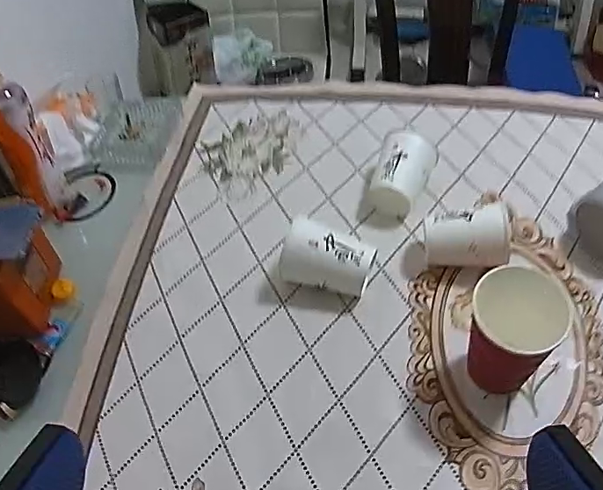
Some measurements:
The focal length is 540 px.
Prompt: What distance is the red paper cup @ (513, 338) from the camera at? Roughly is fine.
Response: 41 cm from the camera.

Prompt: I'd like to know the distance between the point at (91, 43) and the table @ (298, 465). Roughly is fine.
Response: That's roughly 92 cm.

Prompt: Need depth of the table @ (298, 465) from the camera. Roughly is fine.
Response: Approximately 45 cm.

Prompt: Pick the nearer of the point at (239, 327) and the point at (402, 12).
Response: The point at (239, 327), by the look of it.

Prompt: At what distance from the camera does the point at (91, 43) appear? Roughly is fine.
Response: It's about 99 cm away.

